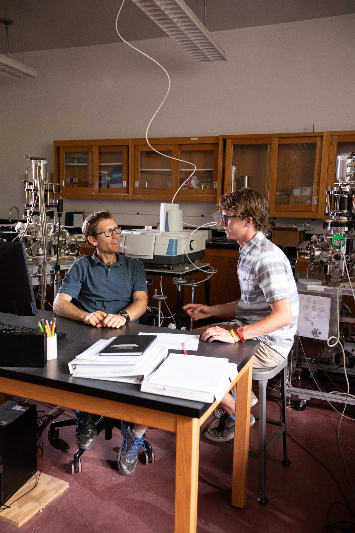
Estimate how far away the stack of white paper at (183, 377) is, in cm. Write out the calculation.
Opposite edges: (148, 375), (229, 387)
Physical span ≈ 21.7 cm
Span in pixels = √((229 − 148)² + (387 − 375)²) = 82 px
Focal length ≈ 400 px
Depth = focal length × physical span / span in pixels = 400 × 21.7 / 82 = 105.9 cm
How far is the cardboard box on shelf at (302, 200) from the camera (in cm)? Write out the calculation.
Opposite edges: (289, 200), (312, 200)
Physical span ≈ 21.9 cm
Span in pixels = 312 − 289 = 23 px
Depth = focal length × physical span / span in pixels = 400 × 21.9 / 23 = 380.9 cm
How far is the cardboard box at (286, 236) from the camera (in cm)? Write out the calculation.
Opposite edges: (271, 235), (304, 237)
Physical span ≈ 31.9 cm
Span in pixels = √((304 − 271)² + (237 − 235)²) = 33 px
Depth = focal length × physical span / span in pixels = 400 × 31.9 / 33 = 386.7 cm
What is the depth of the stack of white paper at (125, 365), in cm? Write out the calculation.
Opposite edges: (72, 360), (196, 349)
Physical span ≈ 35.0 cm
Span in pixels = √((196 − 72)² + (360 − 349)²) = 124 px
Depth = focal length × physical span / span in pixels = 400 × 35.0 / 124 = 112.9 cm
